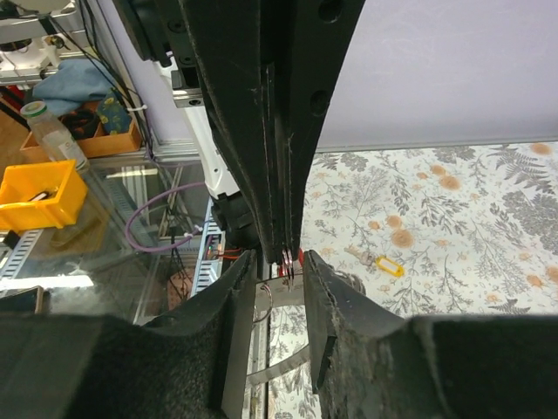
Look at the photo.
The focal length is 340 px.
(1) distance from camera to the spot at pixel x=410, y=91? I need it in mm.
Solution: 733 mm
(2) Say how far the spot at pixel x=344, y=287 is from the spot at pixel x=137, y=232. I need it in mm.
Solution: 641 mm
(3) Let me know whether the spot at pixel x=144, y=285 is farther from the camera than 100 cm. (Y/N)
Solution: N
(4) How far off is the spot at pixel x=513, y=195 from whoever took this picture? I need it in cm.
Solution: 65.4 cm
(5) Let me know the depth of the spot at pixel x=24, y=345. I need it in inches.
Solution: 1.3 in
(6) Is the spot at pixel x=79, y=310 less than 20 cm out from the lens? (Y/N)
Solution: N
